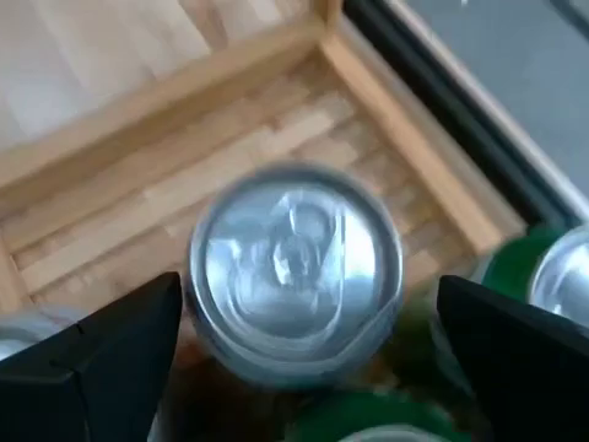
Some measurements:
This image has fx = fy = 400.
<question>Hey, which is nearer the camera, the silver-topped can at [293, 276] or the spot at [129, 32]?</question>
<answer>The silver-topped can at [293, 276].</answer>
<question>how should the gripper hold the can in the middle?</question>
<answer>by its sides, without squeezing too hard</answer>
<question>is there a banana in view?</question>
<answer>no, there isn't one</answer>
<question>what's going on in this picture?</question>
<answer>a black gripper is positioned around a can with a shiny silver top, with more cans nearby and a wooden frame on a wooden surface behind it.</answer>
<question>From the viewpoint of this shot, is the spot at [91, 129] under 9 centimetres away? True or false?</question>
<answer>False.</answer>
